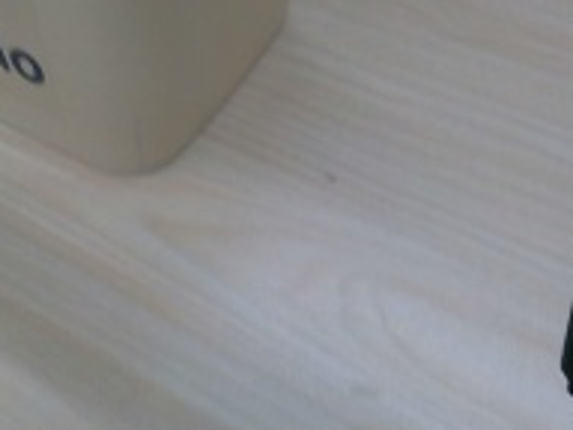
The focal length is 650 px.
[INFO] measured depth of the bin at [88, 1]: 184 millimetres.
[INFO] the point at [404, 156] distance from viewpoint: 284 millimetres.
[INFO] lens-to-point at [302, 183] distance: 269 millimetres.
[INFO] the point at [234, 264] distance from lens: 243 millimetres.
[INFO] estimated depth of the point at [10, 207]: 243 millimetres.
[INFO] the point at [210, 88] camera distance: 263 millimetres.
[INFO] estimated depth of the point at [544, 85]: 321 millimetres.
[INFO] lens-to-point at [464, 177] distance: 282 millimetres.
